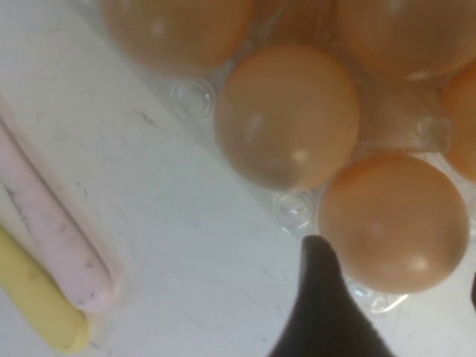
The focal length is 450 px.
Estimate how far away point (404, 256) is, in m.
0.130
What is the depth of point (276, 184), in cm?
14.0
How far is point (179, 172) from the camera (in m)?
0.190
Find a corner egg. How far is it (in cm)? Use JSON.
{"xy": [394, 223], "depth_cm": 13.0}
